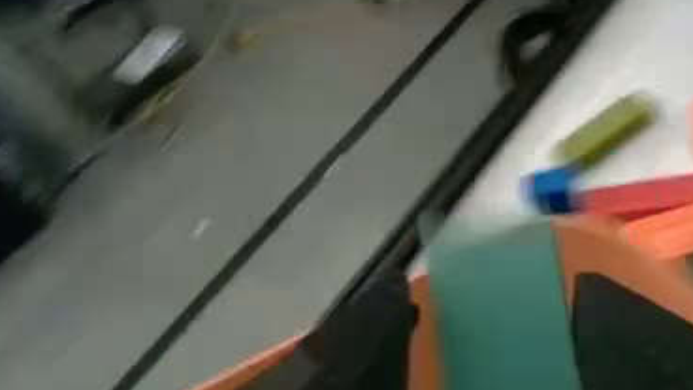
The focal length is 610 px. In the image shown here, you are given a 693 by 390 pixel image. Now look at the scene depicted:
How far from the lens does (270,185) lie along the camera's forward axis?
2065mm

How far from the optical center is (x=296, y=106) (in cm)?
235.3

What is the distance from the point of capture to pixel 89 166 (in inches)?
109.47

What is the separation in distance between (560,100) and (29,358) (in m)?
1.998

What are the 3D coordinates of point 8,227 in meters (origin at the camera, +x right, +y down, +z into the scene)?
(-1.306, 0.125, 2.536)

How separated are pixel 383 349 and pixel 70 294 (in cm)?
228.2

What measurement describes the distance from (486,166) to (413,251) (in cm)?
9.0

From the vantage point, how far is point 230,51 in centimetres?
301.3

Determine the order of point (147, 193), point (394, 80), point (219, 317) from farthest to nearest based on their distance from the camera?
point (147, 193) > point (394, 80) > point (219, 317)

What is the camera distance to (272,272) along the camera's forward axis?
1.760 metres

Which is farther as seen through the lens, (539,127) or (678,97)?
(539,127)

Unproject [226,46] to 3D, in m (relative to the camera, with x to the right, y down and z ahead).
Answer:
(-0.574, -0.729, 3.077)

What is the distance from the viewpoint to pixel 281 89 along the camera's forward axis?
2505 millimetres

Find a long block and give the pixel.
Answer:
(505, 362)

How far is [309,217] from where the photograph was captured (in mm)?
1858

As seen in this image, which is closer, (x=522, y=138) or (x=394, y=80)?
(x=522, y=138)

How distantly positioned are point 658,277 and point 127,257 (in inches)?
83.92

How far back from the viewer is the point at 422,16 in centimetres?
243.3
